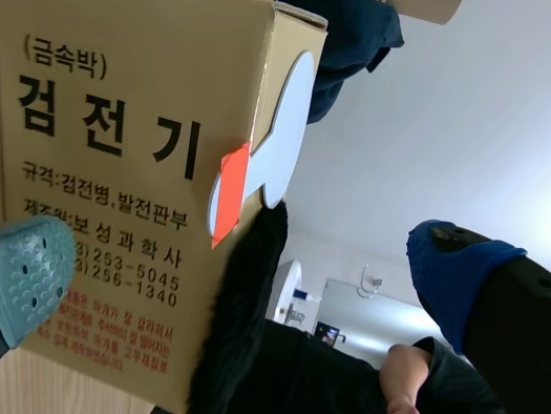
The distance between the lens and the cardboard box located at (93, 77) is 14.1 centimeters.
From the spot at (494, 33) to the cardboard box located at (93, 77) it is 112.8 centimeters.
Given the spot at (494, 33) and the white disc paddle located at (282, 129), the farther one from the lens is the spot at (494, 33).
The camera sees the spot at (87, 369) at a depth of 19.0 centimeters.
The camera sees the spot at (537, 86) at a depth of 109.5 centimeters.
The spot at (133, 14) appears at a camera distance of 13.0 centimeters.
